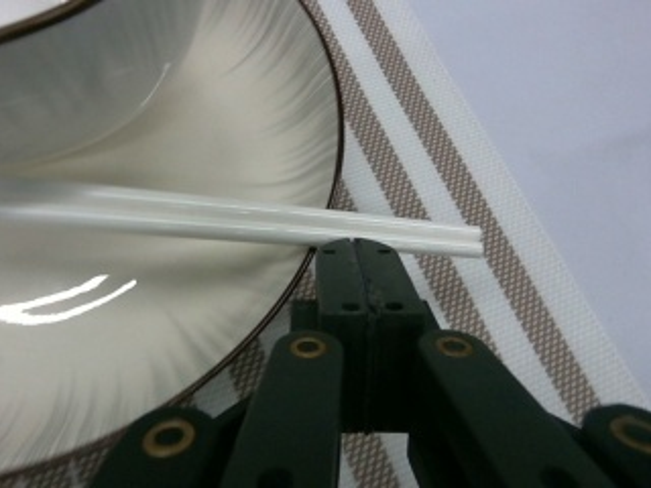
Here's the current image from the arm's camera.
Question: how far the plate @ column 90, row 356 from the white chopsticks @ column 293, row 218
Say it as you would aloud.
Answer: seven centimetres

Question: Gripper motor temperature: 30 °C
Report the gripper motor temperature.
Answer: The gripper motor temperature is 30 °C.

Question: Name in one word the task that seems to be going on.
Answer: Grasping

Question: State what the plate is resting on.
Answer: The plate is resting on a white placemat with brown stripes.

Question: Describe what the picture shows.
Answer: A dark gripper is beside white, stick-like utensils that lie across a pale, dark-rimmed plate on a striped mat.

